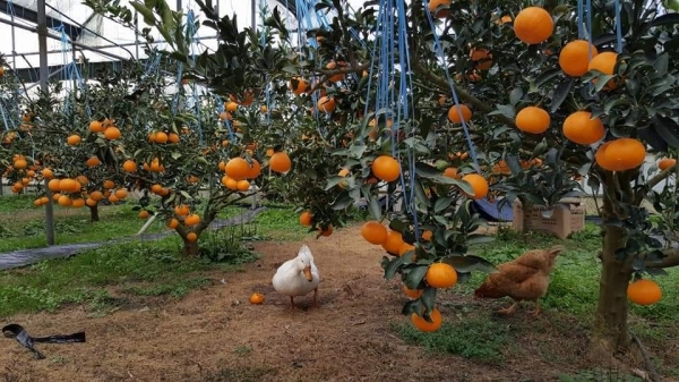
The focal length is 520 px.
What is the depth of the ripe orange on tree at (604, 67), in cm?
112.5
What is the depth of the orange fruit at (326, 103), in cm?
221.1
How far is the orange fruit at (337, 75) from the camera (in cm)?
199.6
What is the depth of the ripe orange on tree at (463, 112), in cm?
176.3
